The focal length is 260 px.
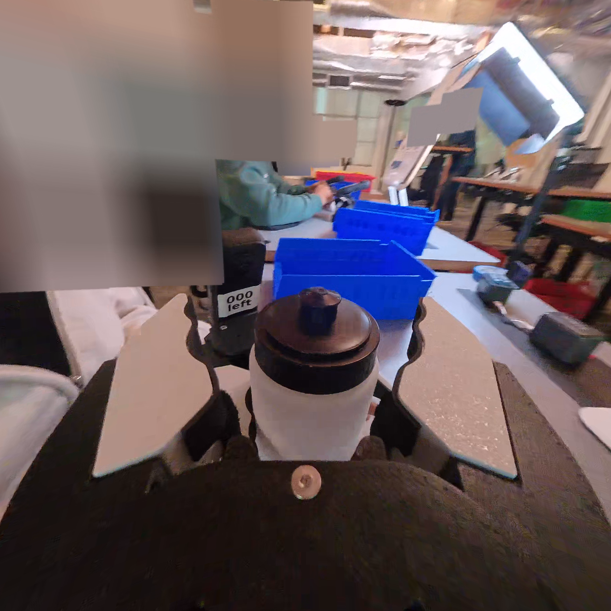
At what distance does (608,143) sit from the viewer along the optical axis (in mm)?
3832

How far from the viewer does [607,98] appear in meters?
3.850

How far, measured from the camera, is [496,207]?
4.382m

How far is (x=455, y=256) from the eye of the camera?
2.509ft

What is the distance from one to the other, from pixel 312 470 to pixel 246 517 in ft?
0.047

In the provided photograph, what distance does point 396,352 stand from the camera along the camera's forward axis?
1.401 feet

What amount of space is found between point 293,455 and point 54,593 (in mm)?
108

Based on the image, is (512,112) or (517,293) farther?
(512,112)

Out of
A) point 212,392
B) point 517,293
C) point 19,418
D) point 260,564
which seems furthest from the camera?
point 517,293

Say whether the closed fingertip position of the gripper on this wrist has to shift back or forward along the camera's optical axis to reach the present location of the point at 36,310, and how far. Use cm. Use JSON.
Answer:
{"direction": "forward", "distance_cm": 6.6}

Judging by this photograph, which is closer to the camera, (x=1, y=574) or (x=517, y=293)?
(x=1, y=574)

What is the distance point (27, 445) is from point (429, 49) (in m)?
6.853

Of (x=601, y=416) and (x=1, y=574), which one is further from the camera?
(x=601, y=416)

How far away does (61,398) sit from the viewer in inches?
7.77

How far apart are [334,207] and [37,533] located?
4.405 ft

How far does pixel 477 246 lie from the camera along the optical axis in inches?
100.92

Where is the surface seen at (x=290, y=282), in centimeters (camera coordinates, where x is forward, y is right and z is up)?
(43.8, -2.6, 3.9)

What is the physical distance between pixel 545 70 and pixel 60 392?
99.5cm

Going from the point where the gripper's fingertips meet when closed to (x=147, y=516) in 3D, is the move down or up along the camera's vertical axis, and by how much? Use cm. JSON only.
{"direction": "down", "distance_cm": 4.5}

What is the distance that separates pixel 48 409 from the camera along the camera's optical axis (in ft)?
0.622

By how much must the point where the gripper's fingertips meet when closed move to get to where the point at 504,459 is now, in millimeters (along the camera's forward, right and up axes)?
(-86, 47, -43)

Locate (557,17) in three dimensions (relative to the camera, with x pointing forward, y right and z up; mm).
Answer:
(3409, 3345, 3827)

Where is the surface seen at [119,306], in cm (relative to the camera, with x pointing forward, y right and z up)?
(34.7, -25.2, -0.2)

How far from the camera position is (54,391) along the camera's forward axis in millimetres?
192

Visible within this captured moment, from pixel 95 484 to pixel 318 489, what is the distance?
0.151 ft

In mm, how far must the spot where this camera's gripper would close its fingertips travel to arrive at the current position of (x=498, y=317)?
572

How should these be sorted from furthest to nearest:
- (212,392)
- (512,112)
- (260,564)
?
1. (512,112)
2. (212,392)
3. (260,564)
